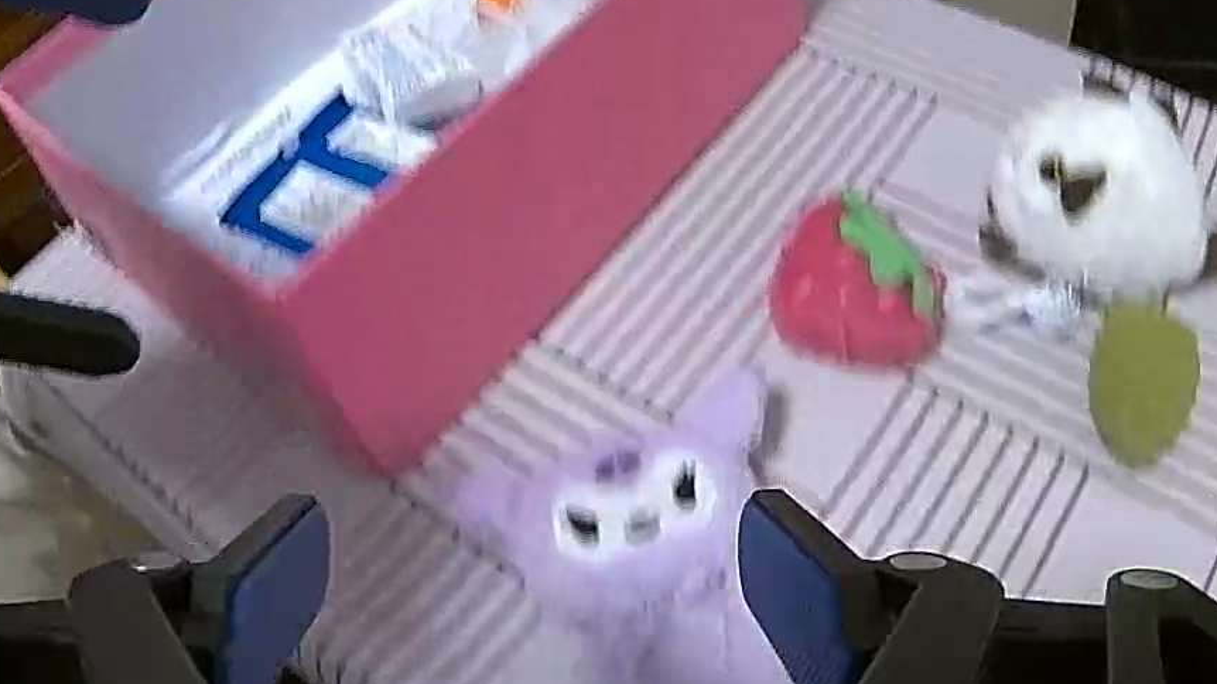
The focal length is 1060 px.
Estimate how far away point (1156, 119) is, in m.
0.317
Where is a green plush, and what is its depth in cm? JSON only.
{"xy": [1138, 383], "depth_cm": 29.8}
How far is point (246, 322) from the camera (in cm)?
32.4
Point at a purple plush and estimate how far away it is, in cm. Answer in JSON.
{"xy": [641, 532], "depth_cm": 30.1}
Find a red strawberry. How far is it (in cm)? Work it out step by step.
Pixel: (853, 291)
Endpoints: (777, 258), (944, 308)
Apparent size = sqrt((944 - 777)^2 + (308 - 258)^2) = 174 px
True size ≈ 6.0 cm
Depth = focal length * true size / apparent size = 1060 * 6.0 / 174 = 36.6 cm
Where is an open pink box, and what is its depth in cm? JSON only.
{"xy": [549, 207], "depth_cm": 36.6}
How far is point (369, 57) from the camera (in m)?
0.471
